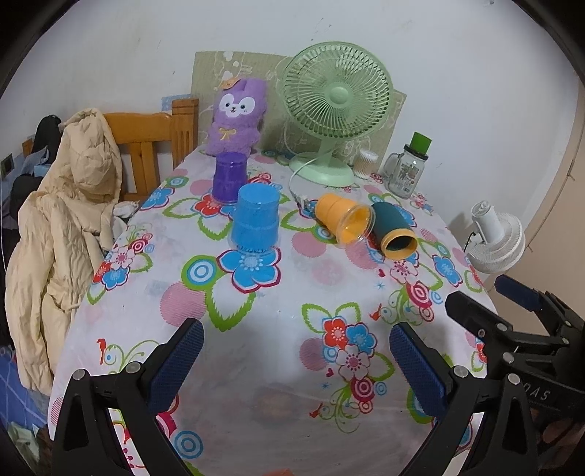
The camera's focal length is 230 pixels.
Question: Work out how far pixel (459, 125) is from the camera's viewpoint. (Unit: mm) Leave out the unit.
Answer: 506

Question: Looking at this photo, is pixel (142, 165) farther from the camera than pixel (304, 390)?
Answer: yep

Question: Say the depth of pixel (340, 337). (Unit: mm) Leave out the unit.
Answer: 240

